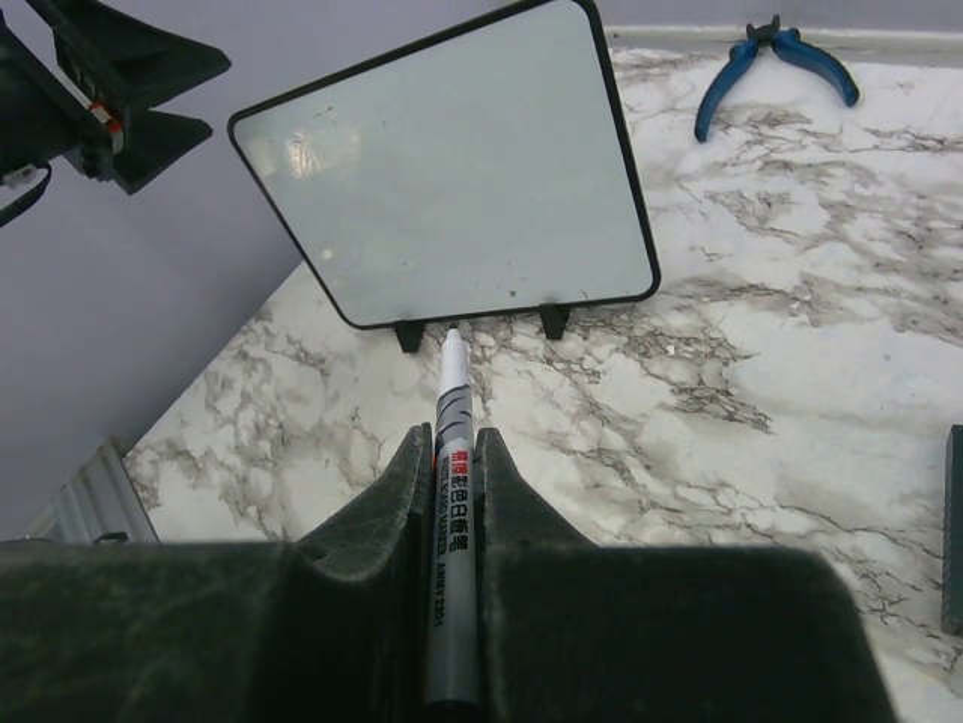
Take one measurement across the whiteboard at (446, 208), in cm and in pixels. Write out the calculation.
Real size ≈ 20.6 cm
Endpoints: (407, 48), (473, 314)
Apparent size = √((473 - 407)² + (314 - 48)²) = 274 px
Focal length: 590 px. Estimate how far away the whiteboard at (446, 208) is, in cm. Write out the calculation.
Depth = focal length × real size / apparent size = 590 × 20.6 / 274 = 44.4 cm
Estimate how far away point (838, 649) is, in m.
0.031
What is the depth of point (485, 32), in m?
0.342
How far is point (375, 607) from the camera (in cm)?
6.1
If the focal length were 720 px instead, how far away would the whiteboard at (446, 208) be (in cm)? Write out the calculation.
Depth = focal length × real size / apparent size = 720 × 20.6 / 274 = 54.1 cm
